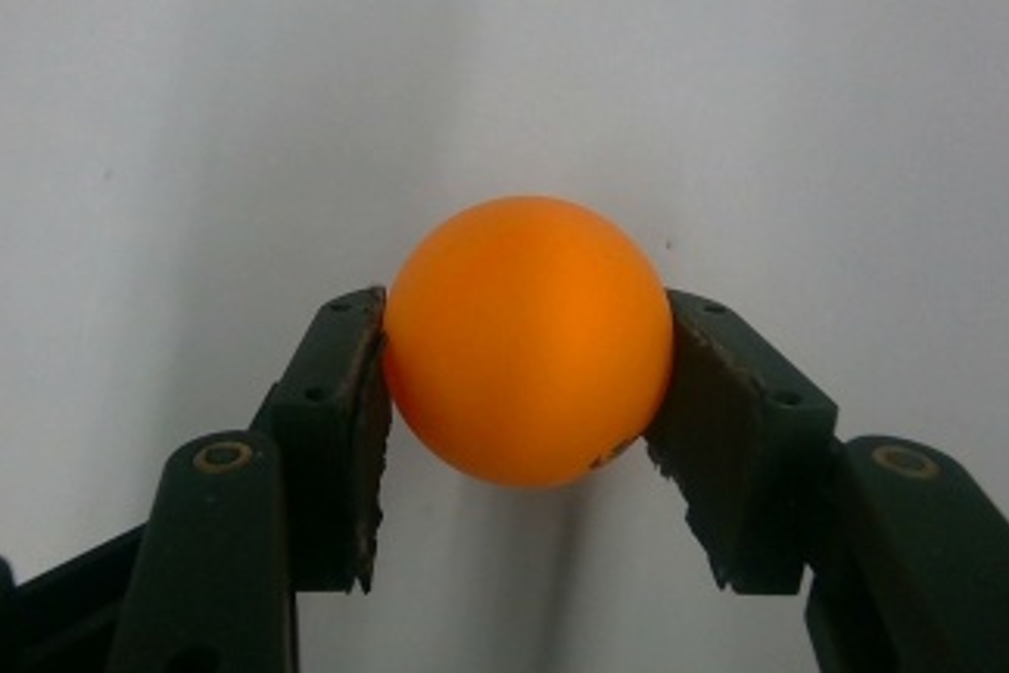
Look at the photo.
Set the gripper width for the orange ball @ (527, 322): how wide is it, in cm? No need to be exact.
Roughly 3 cm.
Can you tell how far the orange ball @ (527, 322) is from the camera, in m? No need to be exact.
Roughly 0.07 m.
